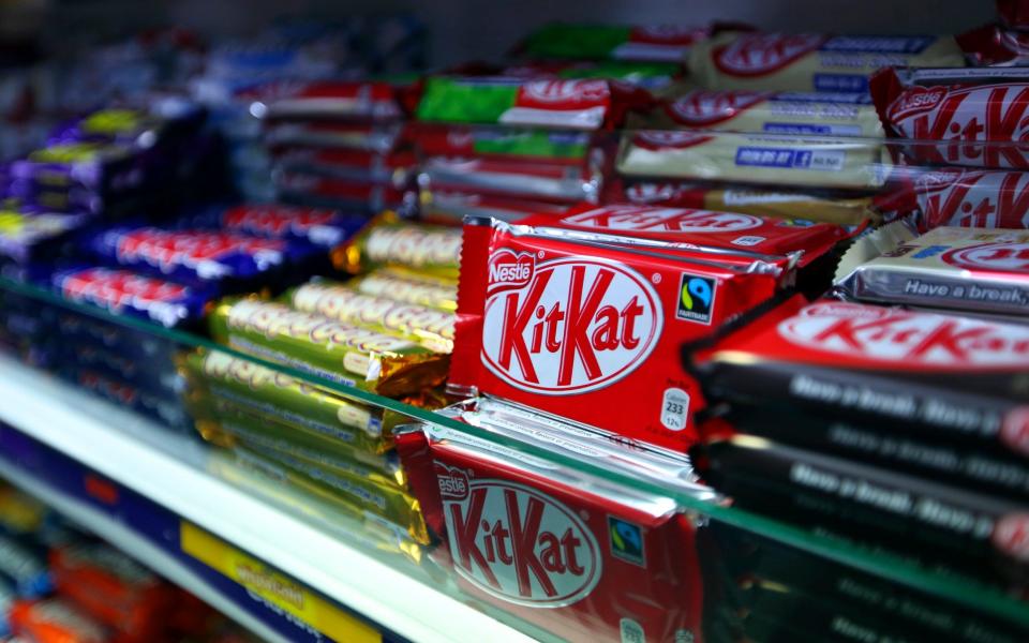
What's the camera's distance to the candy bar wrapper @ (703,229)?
40.2cm.
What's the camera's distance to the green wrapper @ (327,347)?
45.3cm.
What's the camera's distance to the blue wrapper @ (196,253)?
56.2cm.
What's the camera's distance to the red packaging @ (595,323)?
38.6cm.
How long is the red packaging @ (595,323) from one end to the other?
8.7cm.
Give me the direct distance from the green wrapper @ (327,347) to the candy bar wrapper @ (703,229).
13.4cm.
